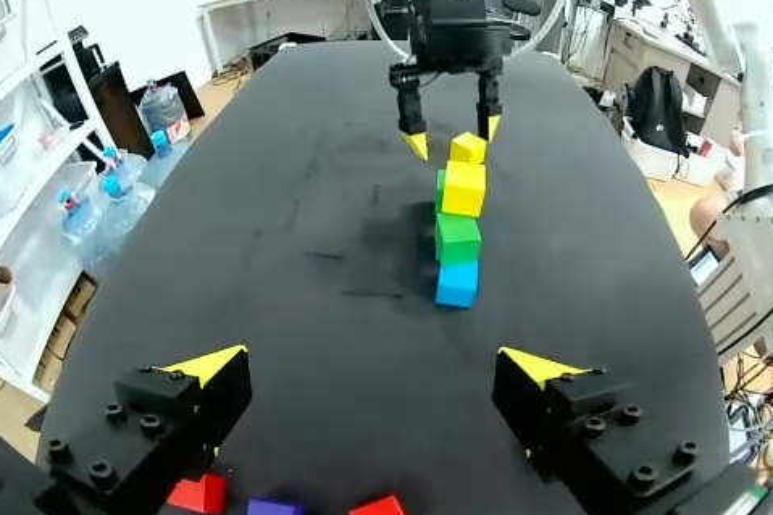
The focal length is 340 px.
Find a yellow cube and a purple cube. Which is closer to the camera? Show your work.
Yellow cube: at (463, 180), depth ≈ 24.3 cm
Purple cube: at (270, 512), depth ≈ 14.7 cm
Compare the depths: 14.7 < 24.3
Closer: purple cube
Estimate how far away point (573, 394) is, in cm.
6.2
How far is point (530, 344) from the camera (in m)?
0.243
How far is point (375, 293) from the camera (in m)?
0.287
